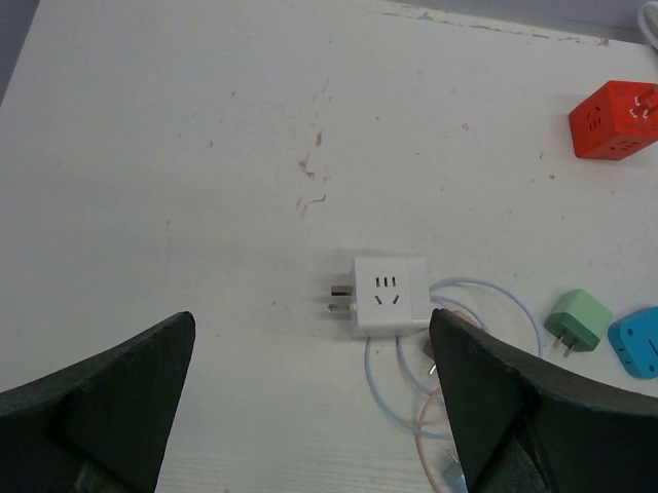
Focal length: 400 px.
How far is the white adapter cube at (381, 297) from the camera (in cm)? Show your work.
Real size ≈ 6.1 cm
Endpoints: (351, 297), (429, 297)
Apparent size = 429 − 351 = 78 px
Distance = focal length × real size / apparent size = 400 × 6.1 / 78 = 31.3 cm
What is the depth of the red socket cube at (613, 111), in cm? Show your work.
Real size ≈ 8.3 cm
Endpoints: (613, 81), (613, 159)
Apparent size = 159 − 81 = 78 px
Distance = focal length × real size / apparent size = 400 × 8.3 / 78 = 42.6 cm
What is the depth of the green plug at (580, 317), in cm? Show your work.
Real size ≈ 5.0 cm
Endpoints: (563, 343), (594, 298)
Apparent size = √((594 − 563)² + (343 − 298)²) = 55 px
Distance = focal length × real size / apparent size = 400 × 5.0 / 55 = 36.4 cm
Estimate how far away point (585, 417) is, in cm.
6.0
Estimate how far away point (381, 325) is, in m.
0.30
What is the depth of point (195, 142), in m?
0.40
